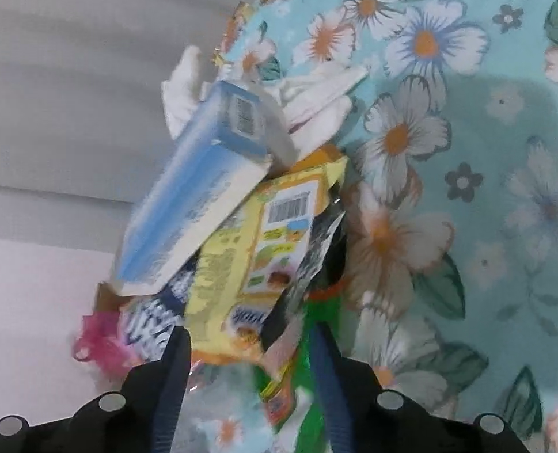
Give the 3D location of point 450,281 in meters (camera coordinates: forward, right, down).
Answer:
(0.142, 0.076, 0.023)

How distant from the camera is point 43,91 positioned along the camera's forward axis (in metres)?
0.86

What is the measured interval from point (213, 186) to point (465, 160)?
0.394 feet

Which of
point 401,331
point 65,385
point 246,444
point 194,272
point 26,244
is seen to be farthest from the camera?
point 65,385

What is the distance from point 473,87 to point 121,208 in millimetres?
1335

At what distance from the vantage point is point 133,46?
0.88m

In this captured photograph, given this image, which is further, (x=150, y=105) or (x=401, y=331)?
(x=150, y=105)

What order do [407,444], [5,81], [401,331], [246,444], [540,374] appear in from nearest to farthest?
[407,444] → [540,374] → [401,331] → [246,444] → [5,81]

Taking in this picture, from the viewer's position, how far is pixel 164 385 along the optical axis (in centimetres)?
8.2

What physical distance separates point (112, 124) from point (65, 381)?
1.04 metres

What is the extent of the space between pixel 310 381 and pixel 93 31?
41.06 inches

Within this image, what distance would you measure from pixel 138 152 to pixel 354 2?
106.4cm

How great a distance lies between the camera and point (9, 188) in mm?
1021

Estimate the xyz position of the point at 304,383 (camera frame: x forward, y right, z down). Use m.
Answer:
(0.176, 0.015, 0.083)

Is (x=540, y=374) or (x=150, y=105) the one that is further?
(x=150, y=105)

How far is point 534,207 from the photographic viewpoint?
0.12 metres

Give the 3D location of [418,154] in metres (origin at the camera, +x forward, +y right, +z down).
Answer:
(0.167, 0.071, -0.037)

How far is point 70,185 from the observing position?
3.698 ft

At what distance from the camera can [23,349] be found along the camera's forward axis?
1123 millimetres

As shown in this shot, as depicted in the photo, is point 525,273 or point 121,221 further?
point 121,221

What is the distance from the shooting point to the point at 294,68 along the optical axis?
0.871 ft

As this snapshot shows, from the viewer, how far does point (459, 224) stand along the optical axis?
14.3 cm

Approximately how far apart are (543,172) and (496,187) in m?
0.02
